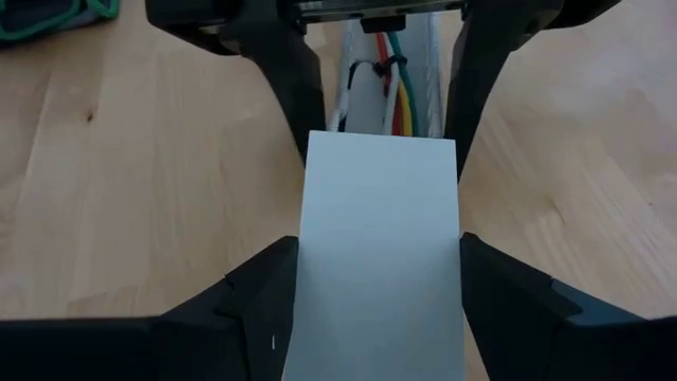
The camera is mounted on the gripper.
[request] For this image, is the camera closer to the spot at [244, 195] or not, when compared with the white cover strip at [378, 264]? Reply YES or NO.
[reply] NO
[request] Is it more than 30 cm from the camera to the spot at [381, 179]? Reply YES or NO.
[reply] NO
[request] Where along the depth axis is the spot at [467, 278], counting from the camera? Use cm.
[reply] approx. 9.3 cm
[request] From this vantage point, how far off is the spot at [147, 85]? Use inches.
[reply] approx. 9.9 in
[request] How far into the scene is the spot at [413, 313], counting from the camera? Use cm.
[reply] approx. 10.5 cm
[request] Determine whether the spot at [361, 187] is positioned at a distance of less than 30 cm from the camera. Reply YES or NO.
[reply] YES
